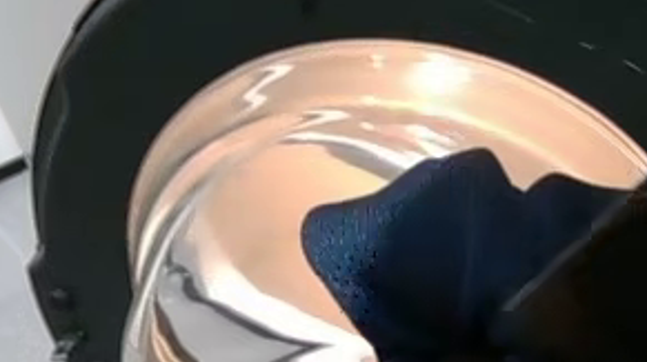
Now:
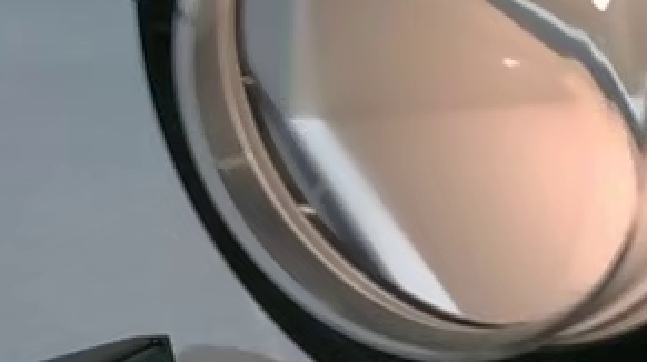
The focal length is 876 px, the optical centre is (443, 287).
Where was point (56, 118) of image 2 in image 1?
out of view
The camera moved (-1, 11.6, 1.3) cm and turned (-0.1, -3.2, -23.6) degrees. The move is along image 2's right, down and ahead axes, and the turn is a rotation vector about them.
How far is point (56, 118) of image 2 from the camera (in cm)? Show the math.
In image 1: out of view, so can't triangulate
Estimated depth ~ 117.8 cm
